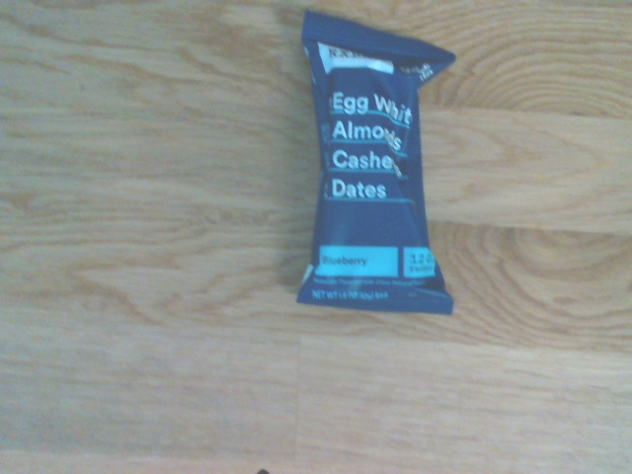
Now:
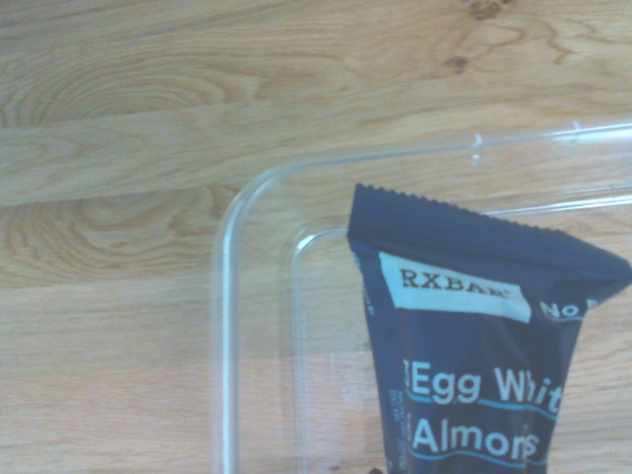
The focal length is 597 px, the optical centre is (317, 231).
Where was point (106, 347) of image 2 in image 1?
[541, 434]
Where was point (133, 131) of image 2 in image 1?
[586, 144]
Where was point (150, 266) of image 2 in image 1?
[603, 334]
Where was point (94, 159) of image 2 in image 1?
[531, 174]
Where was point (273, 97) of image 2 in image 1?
out of view
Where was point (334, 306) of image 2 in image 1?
out of view
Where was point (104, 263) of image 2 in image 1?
[541, 321]
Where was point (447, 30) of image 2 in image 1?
out of view
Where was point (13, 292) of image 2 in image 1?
[415, 342]
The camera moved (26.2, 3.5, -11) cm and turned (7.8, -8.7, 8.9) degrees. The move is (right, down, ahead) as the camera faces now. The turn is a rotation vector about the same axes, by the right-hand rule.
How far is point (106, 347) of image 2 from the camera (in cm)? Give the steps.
Match in image 1: (541, 434)
Lens distortion: small
With the camera's turn undone = (541, 434) rotated by (-7.8, 8.7, -8.9) degrees = (709, 499)
Disparity in x = 709 − 106 = 603 px
Pixels from centre = 709 − 317 = 392 px
Depth = (focal length × move right − pixels from centre × move ahead) / disparity = (597 × 26.2 − 392 × (-11)) / 603 = (15641.4 − (-4312)) / 603 = 19953.4 / 603 = 33.1 cm
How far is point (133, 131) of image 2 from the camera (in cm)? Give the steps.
Match in image 1: (586, 144)
Lens distortion: small
With the camera's turn undone = (586, 144) rotated by (-7.8, 8.7, -8.9) degrees = (686, 171)
Disparity in x = 686 − 133 = 553 px
Pixels from centre = 686 − 317 = 369 px
Depth = (focal length × move right − pixels from centre × move ahead) / disparity = (597 × 26.2 − 369 × (-11)) / 553 = (15641.4 − (-4059)) / 553 = 19700.4 / 553 = 35.6 cm
